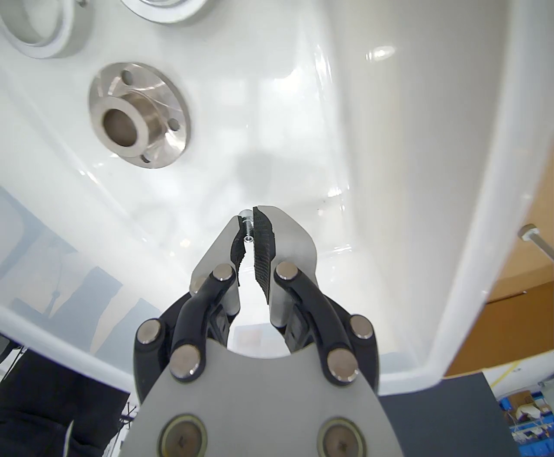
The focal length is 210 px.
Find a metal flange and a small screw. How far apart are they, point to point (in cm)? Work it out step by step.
Metal flange: at (145, 124), depth ~ 10.1 cm
Small screw: at (248, 230), depth ~ 12.7 cm
Difference in the image plane ~ 7.1 cm
Depth difference = 12.7 - 10.1 = 2.6 cm
Distance = sqrt(difference in the image plane**2 + depth difference**2) = sqrt(7.1**2 + 2.6**2) = 7.6 cm
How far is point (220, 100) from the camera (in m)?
0.112
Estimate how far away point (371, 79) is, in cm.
10.0
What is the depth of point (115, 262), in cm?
20.7
